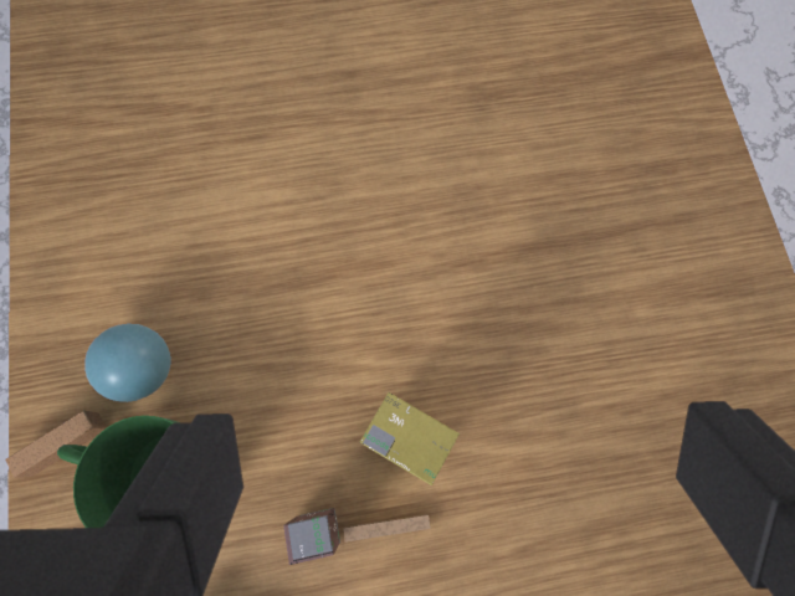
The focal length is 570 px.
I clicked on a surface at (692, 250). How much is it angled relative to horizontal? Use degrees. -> 0°
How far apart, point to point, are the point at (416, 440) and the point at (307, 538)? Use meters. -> 0.121m
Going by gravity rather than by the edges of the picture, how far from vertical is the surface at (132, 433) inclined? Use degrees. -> 6°
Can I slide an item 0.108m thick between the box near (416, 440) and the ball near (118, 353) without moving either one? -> yes
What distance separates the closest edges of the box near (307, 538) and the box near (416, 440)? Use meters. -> 0.058m
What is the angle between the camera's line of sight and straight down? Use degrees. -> 16°
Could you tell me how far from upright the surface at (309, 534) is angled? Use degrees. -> 90°
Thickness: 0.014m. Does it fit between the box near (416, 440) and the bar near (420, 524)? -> yes
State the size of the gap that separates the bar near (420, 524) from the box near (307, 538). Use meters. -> 0.005m
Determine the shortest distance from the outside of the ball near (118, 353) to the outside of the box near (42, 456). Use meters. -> 0.021m
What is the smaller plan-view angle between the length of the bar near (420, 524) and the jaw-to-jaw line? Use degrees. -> 7°
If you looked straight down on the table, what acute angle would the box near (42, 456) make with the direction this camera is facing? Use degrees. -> 52°
